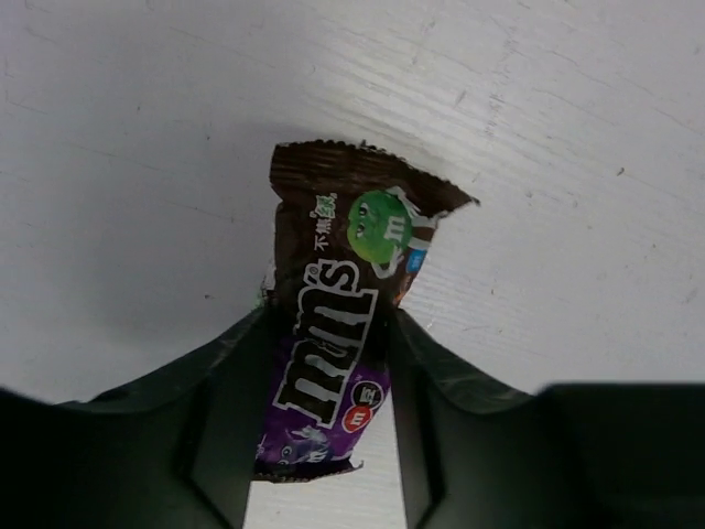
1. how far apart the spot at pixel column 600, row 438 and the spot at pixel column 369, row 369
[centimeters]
Approximately 10.7 cm.
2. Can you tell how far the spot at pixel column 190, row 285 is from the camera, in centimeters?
Approximately 14.8 cm.
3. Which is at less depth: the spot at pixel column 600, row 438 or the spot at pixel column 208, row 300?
The spot at pixel column 600, row 438.
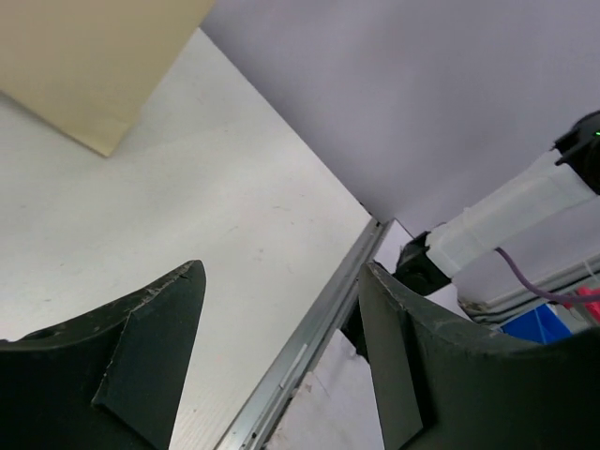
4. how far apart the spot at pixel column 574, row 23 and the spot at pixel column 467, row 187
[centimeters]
Approximately 30.7 cm.
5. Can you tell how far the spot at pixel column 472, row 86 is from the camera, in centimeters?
Approximately 67.0 cm.
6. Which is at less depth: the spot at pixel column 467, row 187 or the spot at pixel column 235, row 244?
The spot at pixel column 235, row 244.
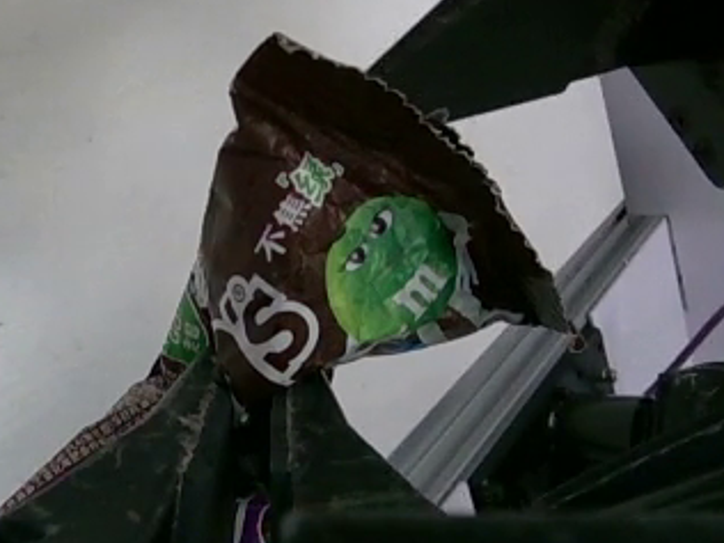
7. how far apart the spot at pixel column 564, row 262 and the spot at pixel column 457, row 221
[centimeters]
Approximately 53.1 cm.
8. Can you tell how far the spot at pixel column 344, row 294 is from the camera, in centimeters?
Approximately 12.0 cm.
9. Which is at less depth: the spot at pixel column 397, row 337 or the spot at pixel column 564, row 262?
The spot at pixel column 397, row 337.
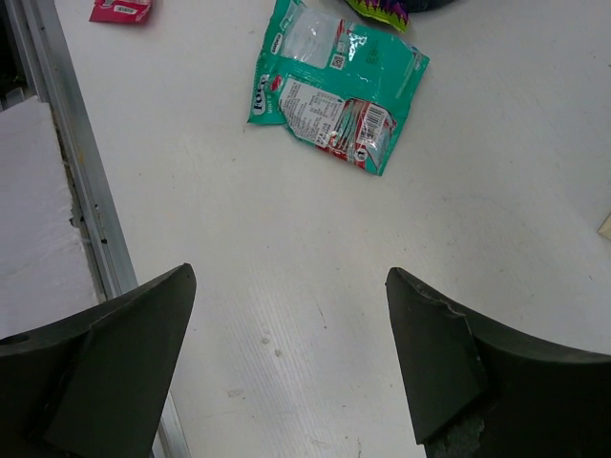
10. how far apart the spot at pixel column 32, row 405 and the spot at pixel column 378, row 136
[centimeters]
Approximately 31.7 cm.
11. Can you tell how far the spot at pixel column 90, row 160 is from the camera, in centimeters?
Approximately 40.4 cm.
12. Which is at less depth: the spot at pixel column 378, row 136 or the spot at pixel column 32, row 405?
The spot at pixel column 32, row 405.
